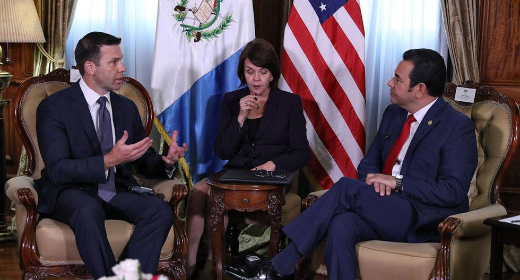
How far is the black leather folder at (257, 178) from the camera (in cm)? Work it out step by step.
Edge pixels: (221, 175), (293, 178)
Physical size ≈ 36.8 cm
Size in pixels = sqrt((293 - 221)^2 + (178 - 175)^2) = 72 px
Focal length ≈ 620 px
Depth = focal length * physical size / size in pixels = 620 * 36.8 / 72 = 316.9 cm
